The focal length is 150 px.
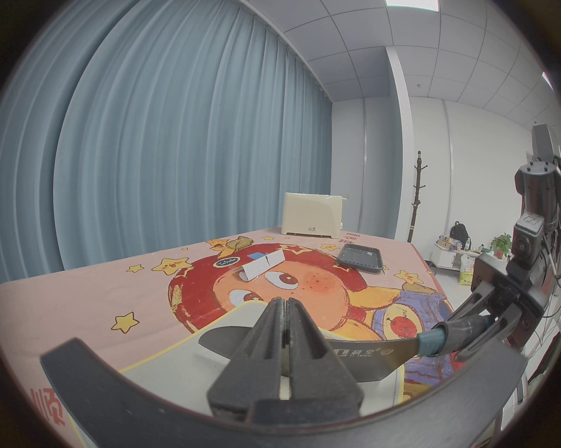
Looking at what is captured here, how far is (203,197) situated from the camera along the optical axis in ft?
2.875

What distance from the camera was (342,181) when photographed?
2.632 m

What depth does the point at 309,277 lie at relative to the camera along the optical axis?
27.0 cm

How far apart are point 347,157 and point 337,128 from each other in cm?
60.8

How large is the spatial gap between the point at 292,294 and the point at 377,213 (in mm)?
2715

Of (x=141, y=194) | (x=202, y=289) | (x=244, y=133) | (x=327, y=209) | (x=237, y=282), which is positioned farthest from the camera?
(x=244, y=133)

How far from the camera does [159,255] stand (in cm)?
30.1

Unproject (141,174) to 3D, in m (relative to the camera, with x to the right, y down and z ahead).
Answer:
(-0.679, -0.243, 0.570)

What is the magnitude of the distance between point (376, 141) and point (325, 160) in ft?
3.235

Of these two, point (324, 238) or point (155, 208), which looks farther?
point (155, 208)

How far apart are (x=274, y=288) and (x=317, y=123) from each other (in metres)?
2.455

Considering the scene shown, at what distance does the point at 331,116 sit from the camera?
243.4 centimetres

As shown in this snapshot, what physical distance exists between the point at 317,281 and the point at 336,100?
3.380 metres

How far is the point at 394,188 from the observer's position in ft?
6.242

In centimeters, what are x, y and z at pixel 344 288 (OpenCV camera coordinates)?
(10.9, 10.9, 23.5)

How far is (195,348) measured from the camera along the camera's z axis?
107mm

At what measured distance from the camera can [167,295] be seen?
17.8cm

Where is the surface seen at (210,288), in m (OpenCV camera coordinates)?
(-0.107, 0.101, 0.215)

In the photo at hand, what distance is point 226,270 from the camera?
0.913ft

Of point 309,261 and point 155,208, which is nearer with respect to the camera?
point 309,261

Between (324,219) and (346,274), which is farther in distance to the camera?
(324,219)

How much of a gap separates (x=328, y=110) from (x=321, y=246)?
114.45 inches

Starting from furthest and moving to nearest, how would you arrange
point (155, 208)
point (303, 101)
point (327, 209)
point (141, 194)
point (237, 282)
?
point (303, 101)
point (155, 208)
point (141, 194)
point (327, 209)
point (237, 282)
